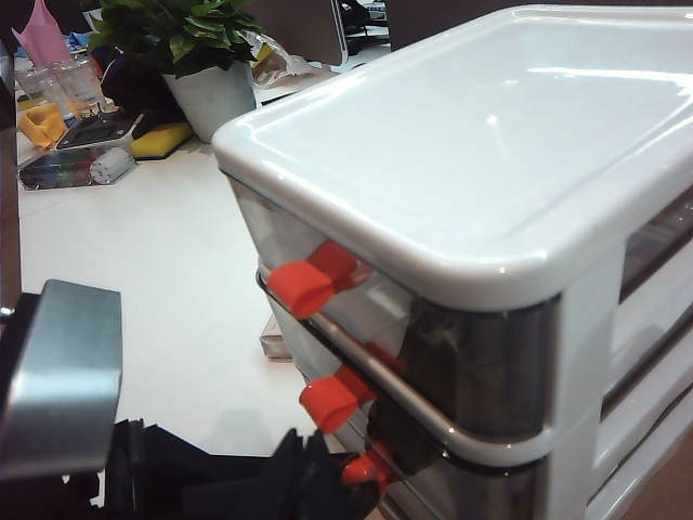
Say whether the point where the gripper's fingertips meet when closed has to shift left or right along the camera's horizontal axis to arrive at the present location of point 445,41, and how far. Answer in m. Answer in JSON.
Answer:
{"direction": "right", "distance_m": 0.045}

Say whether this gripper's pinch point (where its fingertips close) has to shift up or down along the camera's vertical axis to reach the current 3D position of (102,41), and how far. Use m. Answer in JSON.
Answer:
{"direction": "up", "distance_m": 0.383}

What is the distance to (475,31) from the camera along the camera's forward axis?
19.9 centimetres

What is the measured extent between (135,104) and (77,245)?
15.62 inches

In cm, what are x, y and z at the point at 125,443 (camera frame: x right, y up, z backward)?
(-8.5, -6.9, -18.5)

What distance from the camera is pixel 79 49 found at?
2174 millimetres

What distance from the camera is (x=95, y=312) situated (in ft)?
0.439

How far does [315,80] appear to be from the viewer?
106.1cm

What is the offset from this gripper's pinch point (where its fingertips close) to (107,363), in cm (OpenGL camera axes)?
(-5.0, 1.2, -2.3)

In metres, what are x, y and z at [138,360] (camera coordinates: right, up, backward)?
(-0.199, -0.094, -0.459)

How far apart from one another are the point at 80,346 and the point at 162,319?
1.324ft

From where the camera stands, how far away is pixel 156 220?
687 mm

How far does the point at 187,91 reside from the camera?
0.808 meters

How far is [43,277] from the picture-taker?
618mm

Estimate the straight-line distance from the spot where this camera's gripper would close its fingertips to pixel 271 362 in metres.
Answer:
0.336

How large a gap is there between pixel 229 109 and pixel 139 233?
29.3 cm

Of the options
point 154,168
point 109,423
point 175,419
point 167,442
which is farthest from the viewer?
point 154,168

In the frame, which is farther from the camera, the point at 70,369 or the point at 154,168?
the point at 154,168

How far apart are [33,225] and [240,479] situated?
73.7cm

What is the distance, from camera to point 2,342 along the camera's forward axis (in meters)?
0.115

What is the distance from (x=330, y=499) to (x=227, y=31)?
2.590 feet

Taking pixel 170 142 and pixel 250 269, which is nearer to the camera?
pixel 250 269

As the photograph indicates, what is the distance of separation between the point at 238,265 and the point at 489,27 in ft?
1.341

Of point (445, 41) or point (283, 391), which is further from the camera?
point (283, 391)

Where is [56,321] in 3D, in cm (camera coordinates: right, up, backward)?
(-7.4, -1.6, -12.3)

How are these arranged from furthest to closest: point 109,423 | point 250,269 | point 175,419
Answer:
1. point 250,269
2. point 175,419
3. point 109,423

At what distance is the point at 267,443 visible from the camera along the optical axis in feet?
1.169
